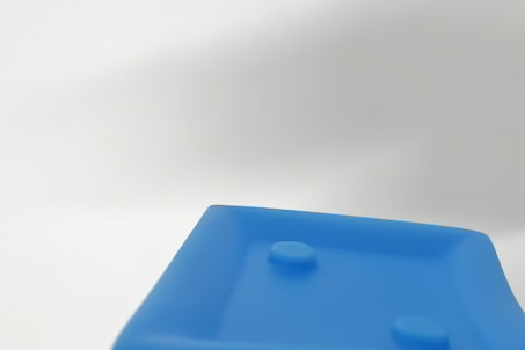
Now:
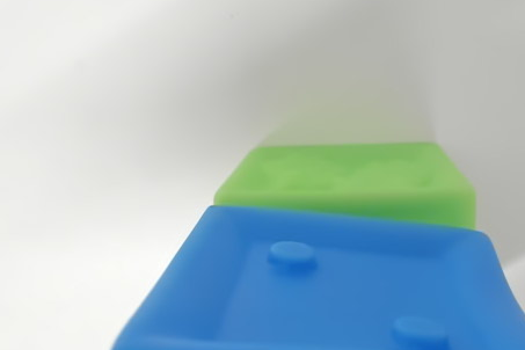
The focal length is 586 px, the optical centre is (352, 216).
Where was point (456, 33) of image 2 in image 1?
out of view
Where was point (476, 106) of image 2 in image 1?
out of view
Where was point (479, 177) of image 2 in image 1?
out of view
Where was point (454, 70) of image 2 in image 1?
out of view
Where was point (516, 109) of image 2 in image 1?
out of view
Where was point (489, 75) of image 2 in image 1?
out of view
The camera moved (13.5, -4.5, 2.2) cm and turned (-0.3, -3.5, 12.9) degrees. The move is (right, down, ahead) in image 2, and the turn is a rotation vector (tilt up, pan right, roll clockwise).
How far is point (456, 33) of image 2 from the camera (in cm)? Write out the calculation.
Match in image 1: out of view, so can't triangulate
Depth ≈ 15.8 cm
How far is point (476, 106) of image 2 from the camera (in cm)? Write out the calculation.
Match in image 1: out of view, so can't triangulate
Depth ≈ 16.4 cm
